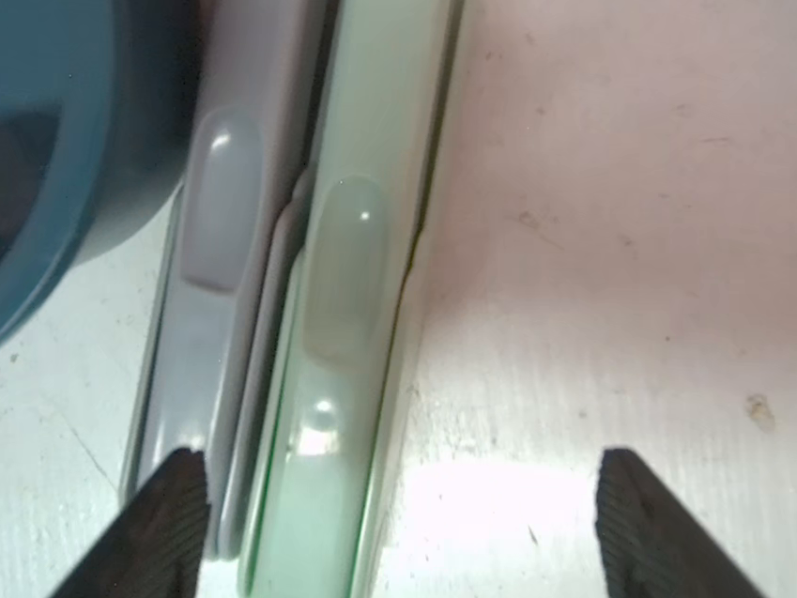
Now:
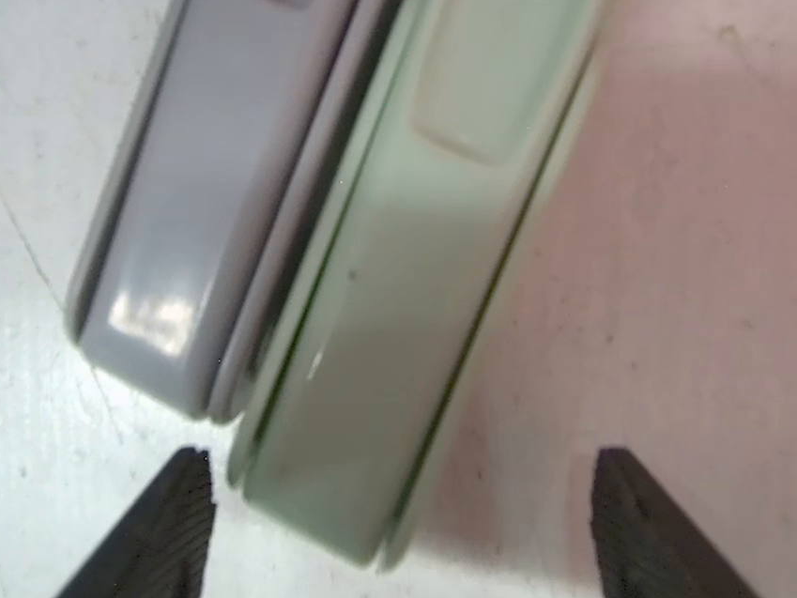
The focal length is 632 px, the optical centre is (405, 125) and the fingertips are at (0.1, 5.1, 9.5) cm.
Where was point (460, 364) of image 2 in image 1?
[365, 494]
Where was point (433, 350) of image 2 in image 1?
[347, 486]
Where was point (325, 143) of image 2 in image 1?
[260, 365]
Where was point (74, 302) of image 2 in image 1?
[125, 496]
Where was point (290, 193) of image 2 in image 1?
[245, 399]
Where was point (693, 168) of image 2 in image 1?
[522, 311]
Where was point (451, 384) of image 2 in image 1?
[362, 508]
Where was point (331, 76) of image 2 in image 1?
[257, 323]
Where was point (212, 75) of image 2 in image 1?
[186, 340]
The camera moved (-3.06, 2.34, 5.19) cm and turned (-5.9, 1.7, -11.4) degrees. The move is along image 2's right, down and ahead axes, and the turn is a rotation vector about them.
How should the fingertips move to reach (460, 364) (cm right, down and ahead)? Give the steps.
Same point in image 1: (365, 494)
Lens distortion: small
Corrected for the turn = (365, 494) rotated by (5.9, -1.7, 11.4) degrees = (286, 397)
Disparity in x = 286 - 460 = -174 px
Pixels from centre = 286 - 405 = -119 px
Depth = (focal length * move right - pixels from centre * move ahead) / disparity = (632 * (-3.06) - (-119) * 5.19) / (-174) = (-1933.92 - (-617.61)) / (-174) = -1316.31 / (-174) = 7.6 cm
Right of the camera ≈ 0.7 cm
Down from the camera ≈ 2.7 cm
From the fingertips = (right, down, depth) - fingertips = (0.7, 2.7, 7.6) - (0.1, 5.1, 9.5) = (0.6, -2.4, -1.9) cm
Would the fingertips close on that exact spot? no
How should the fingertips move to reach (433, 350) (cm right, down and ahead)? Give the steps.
Same point in image 1: (347, 486)
Lens distortion: small
Corrected for the turn = (347, 486) rotated by (5.9, -1.7, 11.4) degrees = (271, 387)
Disparity in x = 271 - 433 = -162 px
Pixels from centre = 271 - 405 = -134 px
Depth = (focal length * move right - pixels from centre * move ahead) / disparity = (632 * (-3.06) - (-134) * 5.19) / (-162) = (-1933.92 - (-695.46)) / (-162) = -1238.46 / (-162) = 7.6 cm
Right of the camera ≈ 0.3 cm
Down from the camera ≈ 2.5 cm
From the fingertips = (right, down, depth) - fingertips = (0.3, 2.5, 7.6) - (0.1, 5.1, 9.5) = (0.2, -2.6, -1.9) cm
Would the fingertips close on that exact spot? no
